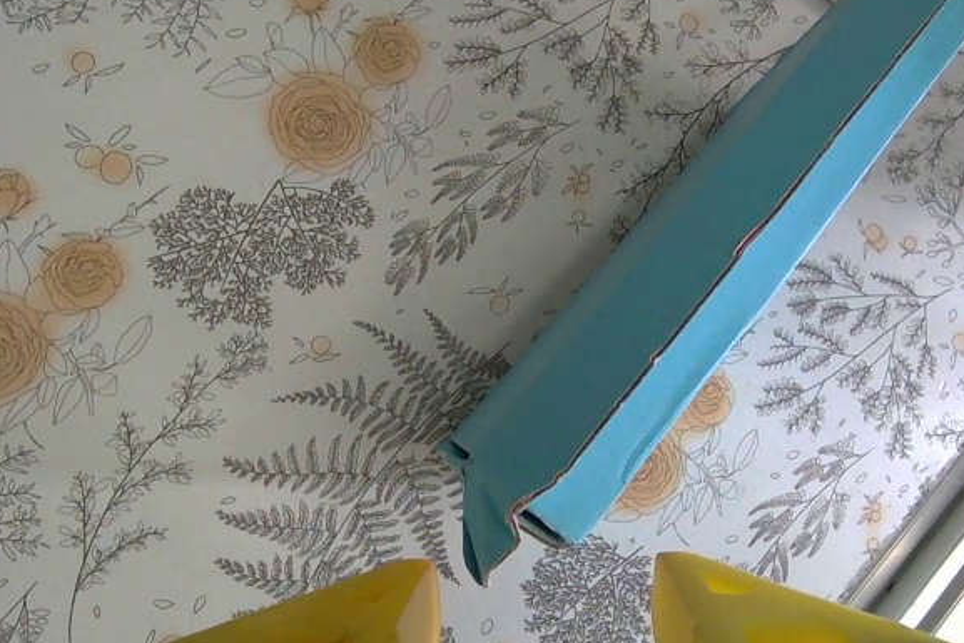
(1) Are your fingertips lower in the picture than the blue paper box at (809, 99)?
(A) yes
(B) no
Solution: (A)
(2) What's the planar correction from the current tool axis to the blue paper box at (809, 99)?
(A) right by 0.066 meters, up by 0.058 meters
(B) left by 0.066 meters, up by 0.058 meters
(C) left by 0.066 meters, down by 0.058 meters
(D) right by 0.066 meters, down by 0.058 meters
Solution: (A)
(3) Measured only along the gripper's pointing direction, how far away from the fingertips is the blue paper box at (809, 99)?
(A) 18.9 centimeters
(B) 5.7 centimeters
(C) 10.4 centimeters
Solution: (C)
